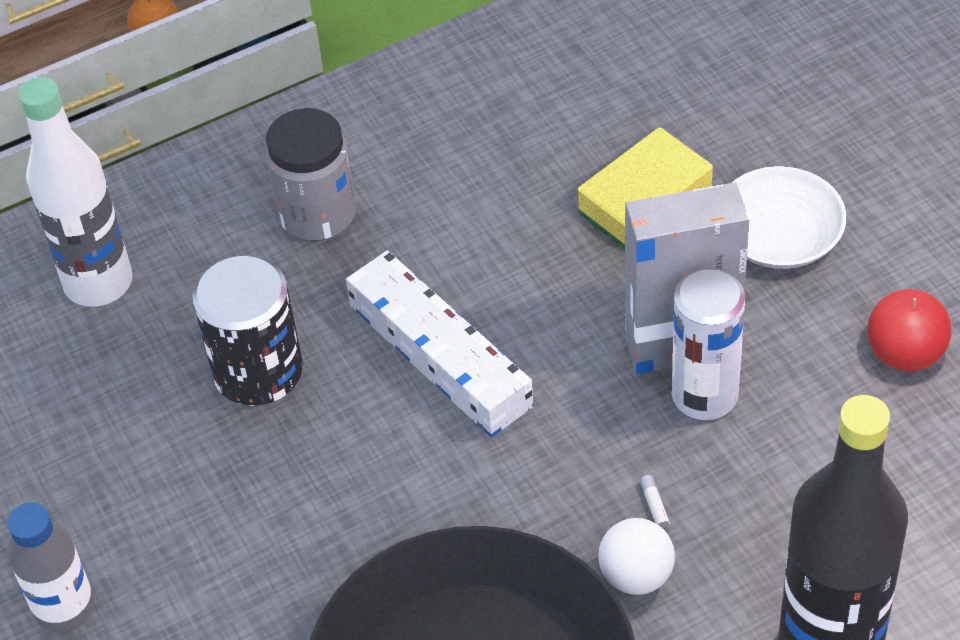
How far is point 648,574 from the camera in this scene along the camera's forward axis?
1.574m

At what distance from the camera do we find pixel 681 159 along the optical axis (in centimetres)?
182.7

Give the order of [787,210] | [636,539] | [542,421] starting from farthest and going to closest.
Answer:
[787,210]
[542,421]
[636,539]

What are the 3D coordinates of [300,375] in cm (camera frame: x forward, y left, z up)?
(174.5, 14.6, -4.5)

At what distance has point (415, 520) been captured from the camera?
1.662 metres

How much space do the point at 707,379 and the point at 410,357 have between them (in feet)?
0.821

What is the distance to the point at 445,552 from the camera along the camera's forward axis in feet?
5.275

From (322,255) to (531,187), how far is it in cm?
19.2

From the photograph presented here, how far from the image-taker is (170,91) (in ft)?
10.225

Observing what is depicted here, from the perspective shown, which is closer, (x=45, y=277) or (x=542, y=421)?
(x=542, y=421)

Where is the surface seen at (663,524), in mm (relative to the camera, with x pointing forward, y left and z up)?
(1640, -140, -156)

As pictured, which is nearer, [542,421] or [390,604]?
[390,604]

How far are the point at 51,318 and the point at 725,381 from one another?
0.570 meters

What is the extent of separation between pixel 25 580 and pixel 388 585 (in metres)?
0.266

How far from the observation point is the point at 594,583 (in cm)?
157.2

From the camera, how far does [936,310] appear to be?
168.7cm

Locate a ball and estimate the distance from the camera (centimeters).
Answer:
(636, 556), 157.1 centimeters

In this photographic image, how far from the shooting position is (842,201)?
1.795m
